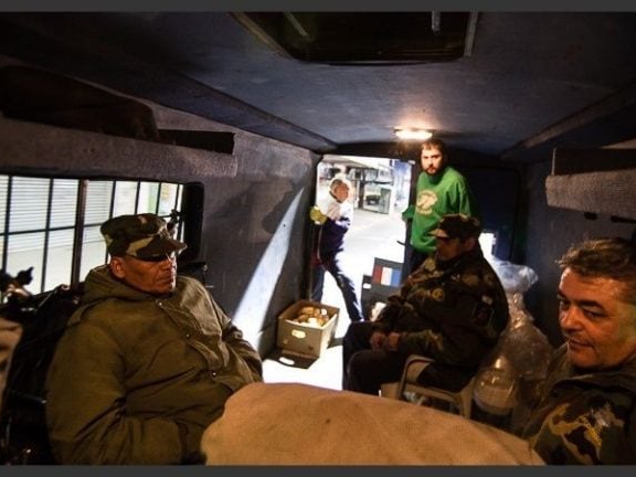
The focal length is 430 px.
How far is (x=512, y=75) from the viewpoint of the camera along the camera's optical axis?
1.63m

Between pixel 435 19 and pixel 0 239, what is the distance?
64.2 inches

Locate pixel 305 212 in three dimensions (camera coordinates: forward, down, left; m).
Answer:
(5.33, -0.32, 0.16)

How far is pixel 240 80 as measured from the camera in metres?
1.83

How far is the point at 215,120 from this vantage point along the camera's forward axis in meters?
2.70

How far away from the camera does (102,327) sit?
1.61 m

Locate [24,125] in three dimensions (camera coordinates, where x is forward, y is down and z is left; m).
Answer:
(0.88, -0.24, 0.61)

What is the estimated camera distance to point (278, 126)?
3.06 metres

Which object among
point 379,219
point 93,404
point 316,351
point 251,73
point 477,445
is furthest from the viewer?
point 379,219

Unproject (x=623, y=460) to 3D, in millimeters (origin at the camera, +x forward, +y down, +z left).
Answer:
(1110, 553, -757)

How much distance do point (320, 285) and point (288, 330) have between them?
1260mm

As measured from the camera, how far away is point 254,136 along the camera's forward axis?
3529mm

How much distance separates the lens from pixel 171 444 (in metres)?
1.55

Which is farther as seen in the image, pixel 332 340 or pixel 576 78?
pixel 332 340

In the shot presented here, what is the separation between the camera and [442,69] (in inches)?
63.9

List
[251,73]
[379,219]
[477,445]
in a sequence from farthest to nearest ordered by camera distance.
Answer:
[379,219]
[251,73]
[477,445]

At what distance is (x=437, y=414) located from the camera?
1163 mm

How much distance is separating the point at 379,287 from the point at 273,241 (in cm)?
154

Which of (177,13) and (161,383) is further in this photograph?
(161,383)

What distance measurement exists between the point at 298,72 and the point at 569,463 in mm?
1550

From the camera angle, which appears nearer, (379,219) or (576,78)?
(576,78)

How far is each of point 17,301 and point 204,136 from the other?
37.6 inches

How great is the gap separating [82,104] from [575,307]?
1573 mm
